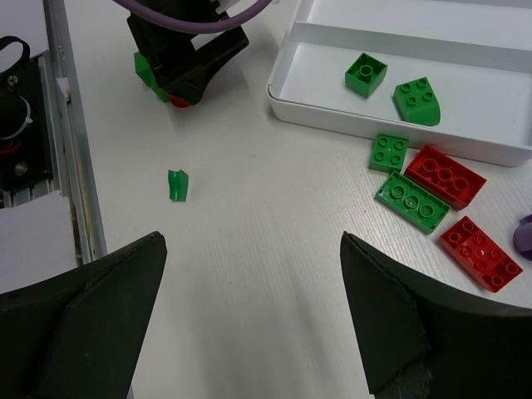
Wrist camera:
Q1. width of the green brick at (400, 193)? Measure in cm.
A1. 3.4 centimetres

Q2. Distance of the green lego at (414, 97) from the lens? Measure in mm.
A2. 325 millimetres

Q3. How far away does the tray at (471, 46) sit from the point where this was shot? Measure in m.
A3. 0.322 metres

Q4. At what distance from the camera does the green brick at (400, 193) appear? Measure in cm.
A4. 32.7 centimetres

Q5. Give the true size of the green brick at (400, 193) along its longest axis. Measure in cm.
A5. 6.3 centimetres

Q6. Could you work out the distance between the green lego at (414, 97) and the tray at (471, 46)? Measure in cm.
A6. 7.6 centimetres

